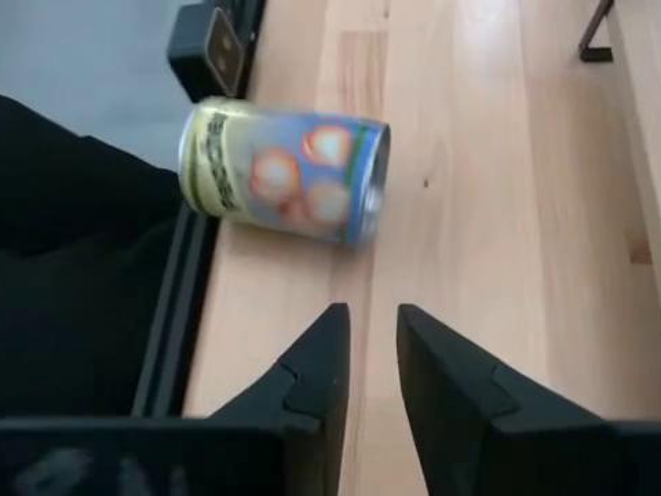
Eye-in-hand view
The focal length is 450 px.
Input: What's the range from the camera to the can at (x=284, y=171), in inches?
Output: 8.9
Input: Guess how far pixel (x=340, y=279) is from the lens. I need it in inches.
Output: 10.2
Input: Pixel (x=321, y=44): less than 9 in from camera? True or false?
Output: False
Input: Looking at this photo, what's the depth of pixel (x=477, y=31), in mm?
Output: 317
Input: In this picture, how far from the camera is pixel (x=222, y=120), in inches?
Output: 9.5
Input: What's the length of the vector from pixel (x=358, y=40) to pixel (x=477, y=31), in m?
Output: 0.084
